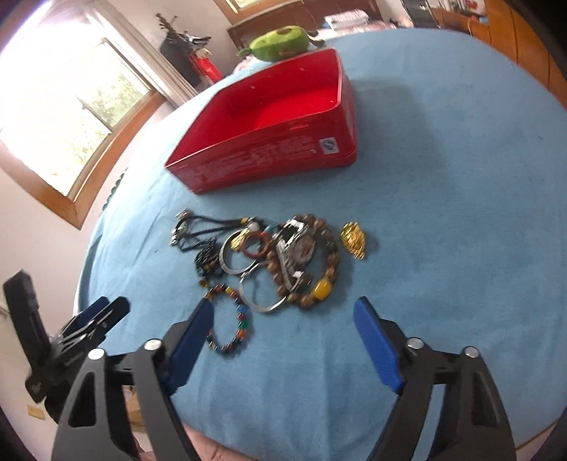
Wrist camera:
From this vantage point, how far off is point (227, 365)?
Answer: 6.6 inches
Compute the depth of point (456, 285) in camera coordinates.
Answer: 4.7 inches
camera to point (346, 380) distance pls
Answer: 5.0 inches
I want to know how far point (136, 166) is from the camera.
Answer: 23.6 inches
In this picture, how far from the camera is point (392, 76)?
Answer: 9.7 inches
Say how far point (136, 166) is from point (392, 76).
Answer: 30.5 inches
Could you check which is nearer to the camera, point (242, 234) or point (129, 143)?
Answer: point (242, 234)
